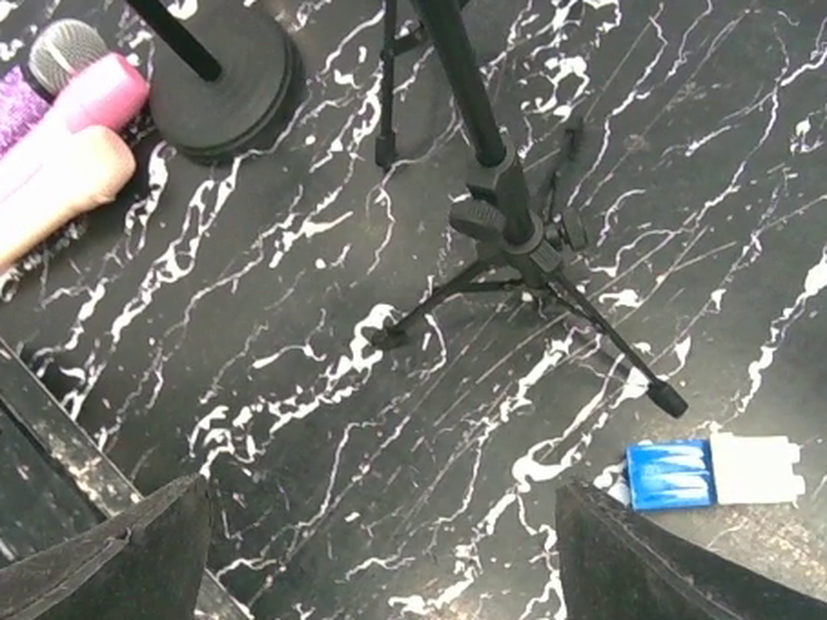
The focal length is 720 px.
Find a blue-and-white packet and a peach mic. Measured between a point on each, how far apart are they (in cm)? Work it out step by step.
Blue-and-white packet: at (709, 471), depth ≈ 34.2 cm
Peach mic: at (4, 228), depth ≈ 52.3 cm
Offset in the image plane ≈ 46.6 cm
Depth offset = 52.3 - 34.2 = 18.1 cm
Straight-line distance = √(offset in the image plane² + depth offset²) = √(46.6² + 18.1²) = 50.0 cm
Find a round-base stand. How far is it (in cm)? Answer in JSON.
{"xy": [232, 82], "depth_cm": 49.0}
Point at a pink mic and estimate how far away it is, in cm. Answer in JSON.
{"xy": [77, 119], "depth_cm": 50.3}
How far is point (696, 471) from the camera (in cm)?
34.4
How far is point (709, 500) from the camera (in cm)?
34.0
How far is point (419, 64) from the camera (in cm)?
46.9
